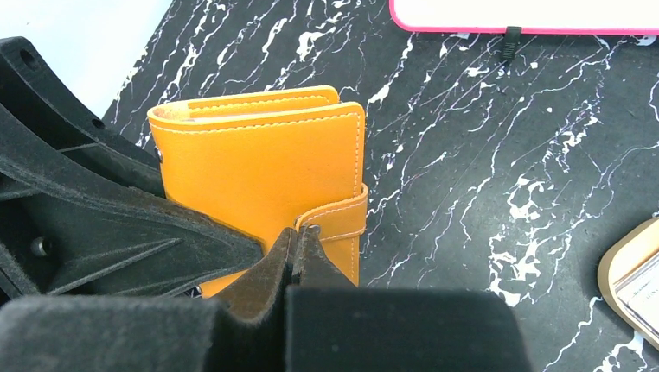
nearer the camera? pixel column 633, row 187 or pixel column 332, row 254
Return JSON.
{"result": "pixel column 332, row 254"}
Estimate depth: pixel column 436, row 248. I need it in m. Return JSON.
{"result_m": 0.383}
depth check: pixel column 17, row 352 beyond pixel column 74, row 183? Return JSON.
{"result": false}
